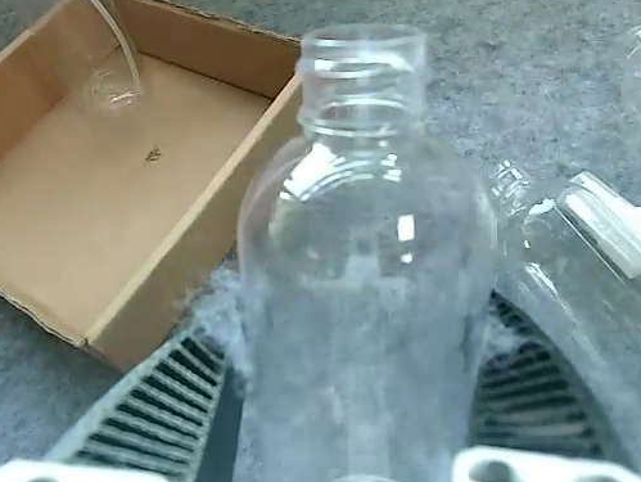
### distance camera the cardboard box at (77, 181)
Answer in millimeters. Roughly is fine.
Depth: 282 mm.

### Of the spot at pixel (604, 480) and the spot at pixel (12, 121), which one is farther from the camera?
The spot at pixel (12, 121) sits farther back.

### Depth of the spot at pixel (85, 468) from the viewer (millimeters)? Roughly is fine.
It's about 80 mm away.

